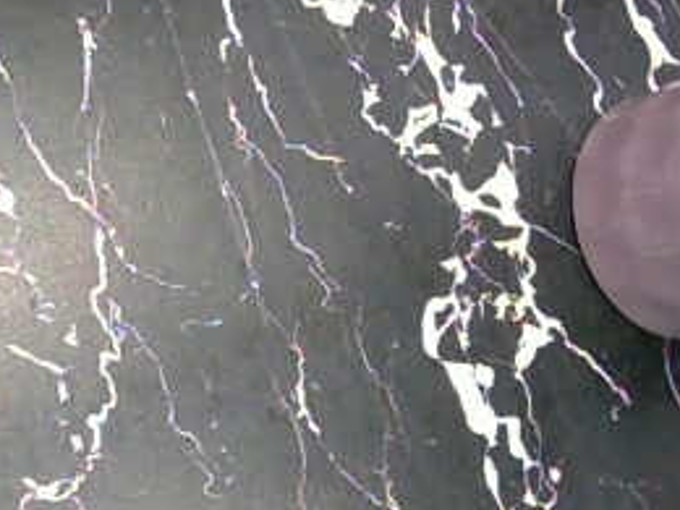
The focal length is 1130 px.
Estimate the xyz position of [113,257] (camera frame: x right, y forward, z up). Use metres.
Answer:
(-0.065, 0.320, -0.001)

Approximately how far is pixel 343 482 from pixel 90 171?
0.12m

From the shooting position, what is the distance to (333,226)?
1.190 ft

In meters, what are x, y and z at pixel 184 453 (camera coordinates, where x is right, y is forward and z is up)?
(-0.045, 0.320, -0.057)

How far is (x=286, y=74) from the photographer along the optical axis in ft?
1.20

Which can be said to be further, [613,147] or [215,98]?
[613,147]

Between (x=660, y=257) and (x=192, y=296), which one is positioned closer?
(x=192, y=296)

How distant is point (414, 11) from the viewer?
39.7 centimetres

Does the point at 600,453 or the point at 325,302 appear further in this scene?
the point at 600,453

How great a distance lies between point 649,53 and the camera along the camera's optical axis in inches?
17.87

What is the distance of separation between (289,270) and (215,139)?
0.04m

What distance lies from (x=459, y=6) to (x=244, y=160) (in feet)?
0.34

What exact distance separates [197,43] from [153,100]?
2.5 centimetres

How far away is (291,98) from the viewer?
1.193 feet

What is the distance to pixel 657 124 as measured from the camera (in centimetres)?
39.8

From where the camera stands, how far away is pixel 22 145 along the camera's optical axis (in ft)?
1.02

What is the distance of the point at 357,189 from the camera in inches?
14.59

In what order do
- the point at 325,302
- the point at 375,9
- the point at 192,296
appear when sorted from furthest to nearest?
the point at 375,9 → the point at 325,302 → the point at 192,296

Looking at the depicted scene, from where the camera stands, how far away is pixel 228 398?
331mm

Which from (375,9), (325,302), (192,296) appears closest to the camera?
(192,296)

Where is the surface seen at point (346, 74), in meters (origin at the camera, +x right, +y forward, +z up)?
(0.000, 0.377, 0.057)

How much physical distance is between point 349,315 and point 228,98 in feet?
0.25

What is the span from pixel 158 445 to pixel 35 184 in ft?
0.27
